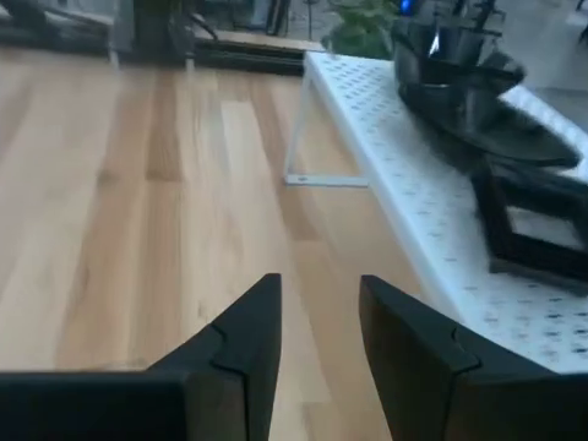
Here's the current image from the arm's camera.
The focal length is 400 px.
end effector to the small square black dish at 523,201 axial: 9.0 centimetres.
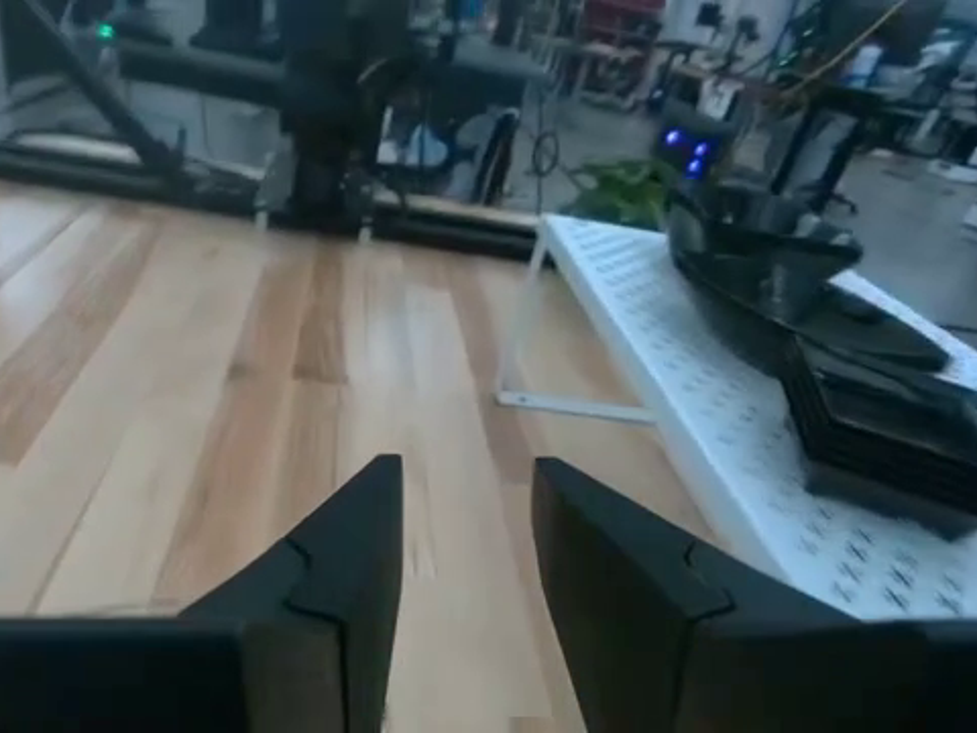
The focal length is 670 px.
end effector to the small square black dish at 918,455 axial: 6.7 centimetres.
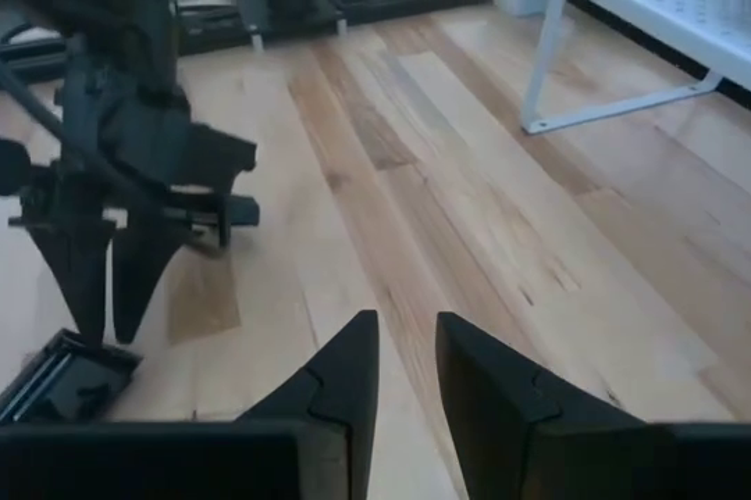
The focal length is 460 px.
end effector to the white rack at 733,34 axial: 16.2 centimetres.
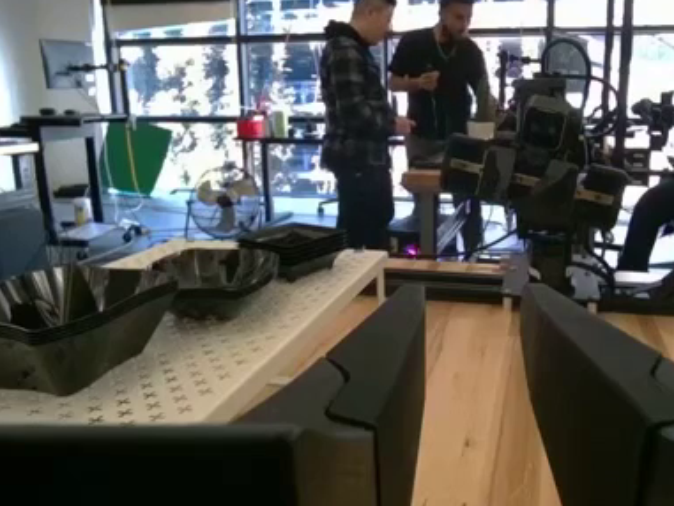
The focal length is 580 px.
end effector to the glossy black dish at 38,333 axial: 10.8 centimetres.
